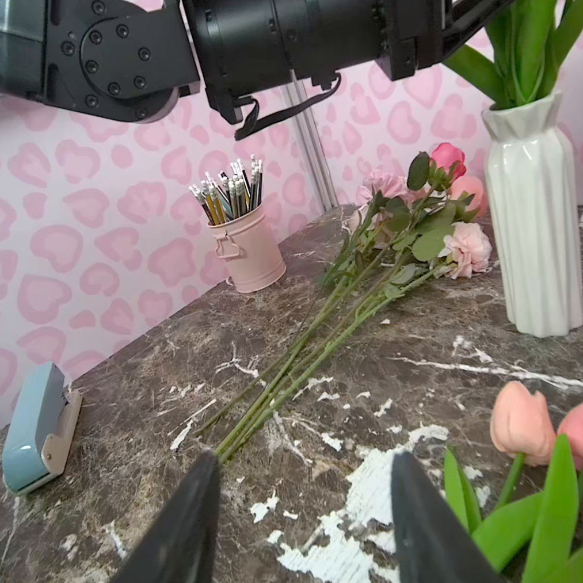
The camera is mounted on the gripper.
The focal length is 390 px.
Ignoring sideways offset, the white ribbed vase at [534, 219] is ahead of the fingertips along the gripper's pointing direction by twenty-one centimetres.
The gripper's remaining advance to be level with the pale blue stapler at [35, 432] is twenty-one centimetres.
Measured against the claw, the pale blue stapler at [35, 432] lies left.
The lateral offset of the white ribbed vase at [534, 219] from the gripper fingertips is seventeen centimetres right.
